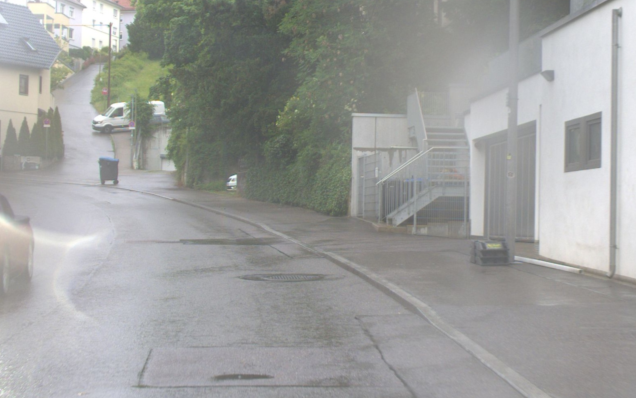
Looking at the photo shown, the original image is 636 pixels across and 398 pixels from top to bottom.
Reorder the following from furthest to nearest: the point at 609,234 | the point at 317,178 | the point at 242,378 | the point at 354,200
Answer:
the point at 317,178 → the point at 354,200 → the point at 609,234 → the point at 242,378

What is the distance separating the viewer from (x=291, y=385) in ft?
32.9

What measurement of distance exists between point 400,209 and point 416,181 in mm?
2501

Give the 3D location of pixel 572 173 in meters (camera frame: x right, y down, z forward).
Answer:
(3.70, -0.37, 20.33)

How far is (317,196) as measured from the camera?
4445 cm

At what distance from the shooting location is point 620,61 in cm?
1797

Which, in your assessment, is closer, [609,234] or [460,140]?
[609,234]

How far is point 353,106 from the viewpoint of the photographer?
39.6 metres

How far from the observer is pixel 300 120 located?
44.7 m

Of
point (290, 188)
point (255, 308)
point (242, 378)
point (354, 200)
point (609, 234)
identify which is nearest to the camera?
point (242, 378)

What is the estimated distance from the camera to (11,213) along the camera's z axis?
1615 cm

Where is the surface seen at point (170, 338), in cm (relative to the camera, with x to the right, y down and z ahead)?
(-131, 123, 1246)

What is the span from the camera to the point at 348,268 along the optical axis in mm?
21440

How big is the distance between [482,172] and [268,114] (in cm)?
1729

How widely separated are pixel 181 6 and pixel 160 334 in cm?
5473

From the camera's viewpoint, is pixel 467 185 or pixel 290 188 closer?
pixel 467 185

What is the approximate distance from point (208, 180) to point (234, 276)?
157ft

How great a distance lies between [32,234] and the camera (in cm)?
1756

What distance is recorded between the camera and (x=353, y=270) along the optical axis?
812 inches

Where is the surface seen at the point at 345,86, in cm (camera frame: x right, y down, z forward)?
(79, -316, 3957)

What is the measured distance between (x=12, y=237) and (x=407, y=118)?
2289cm

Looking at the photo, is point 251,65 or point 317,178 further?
point 251,65

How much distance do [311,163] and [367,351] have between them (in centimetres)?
3132
